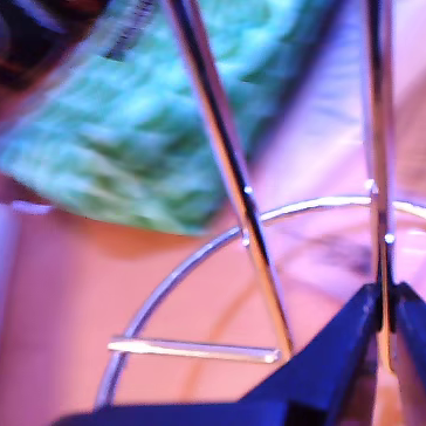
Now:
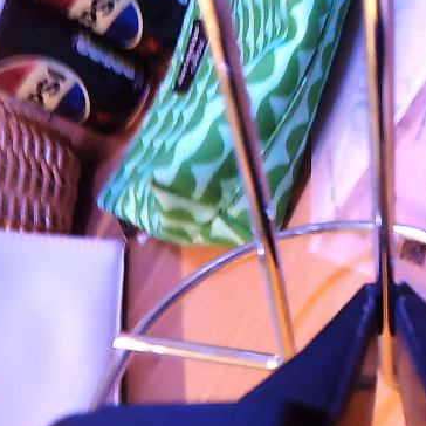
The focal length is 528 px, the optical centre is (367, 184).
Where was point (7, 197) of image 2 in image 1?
out of view
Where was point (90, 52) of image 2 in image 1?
out of view
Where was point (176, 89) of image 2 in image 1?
[106, 52]
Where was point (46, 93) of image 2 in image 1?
out of view
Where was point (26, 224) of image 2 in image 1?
out of view
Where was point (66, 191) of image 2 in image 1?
out of view
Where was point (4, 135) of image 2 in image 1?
out of view
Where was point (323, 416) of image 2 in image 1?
on the gripper
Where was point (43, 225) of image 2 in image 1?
out of view
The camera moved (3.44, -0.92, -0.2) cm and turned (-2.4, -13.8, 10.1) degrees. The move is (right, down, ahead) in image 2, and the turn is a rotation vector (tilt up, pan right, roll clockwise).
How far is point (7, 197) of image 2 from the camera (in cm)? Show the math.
Match in image 1: out of view, so can't triangulate
Depth: about 33.6 cm
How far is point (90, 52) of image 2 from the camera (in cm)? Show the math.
Match in image 1: out of view, so can't triangulate
Depth: about 35.0 cm
